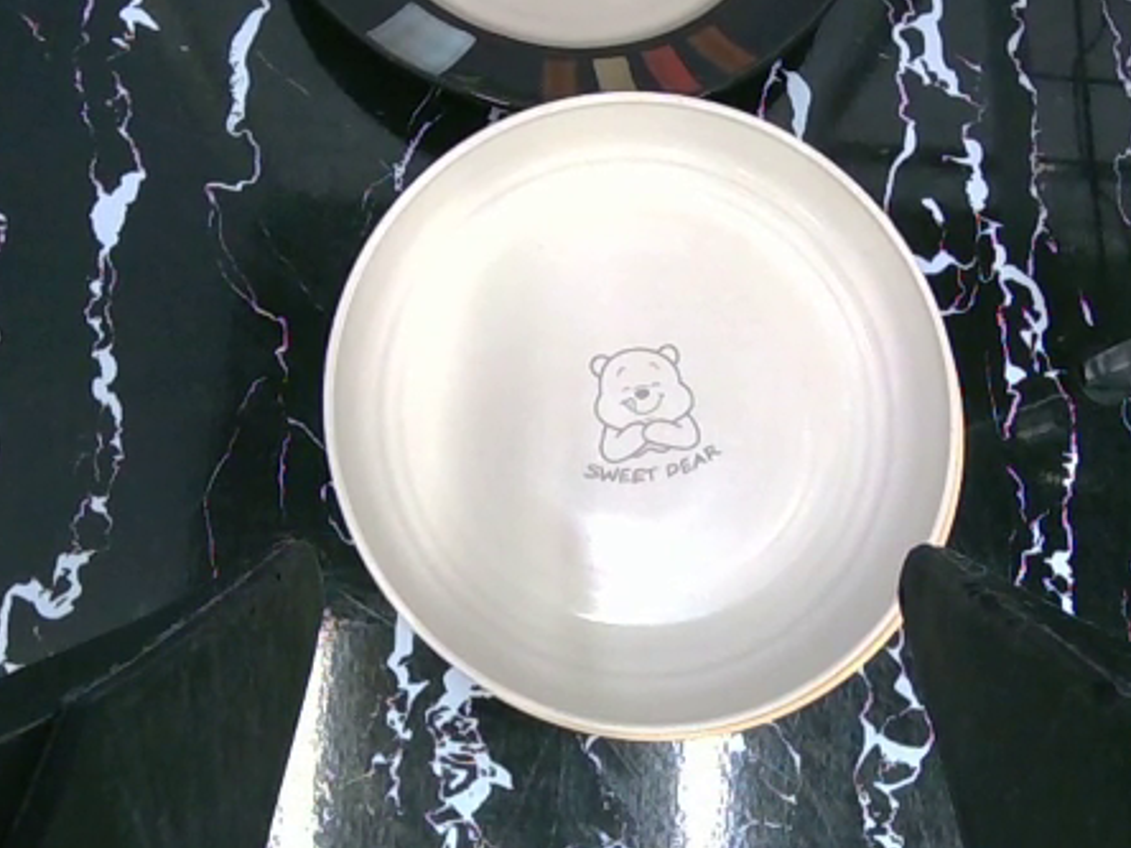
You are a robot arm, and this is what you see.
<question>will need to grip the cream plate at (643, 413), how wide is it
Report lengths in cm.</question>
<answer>The cream plate at (643, 413): about 19.4 centimetres.</answer>
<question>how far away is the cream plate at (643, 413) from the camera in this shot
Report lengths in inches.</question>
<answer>That's 12.8 inches.</answer>
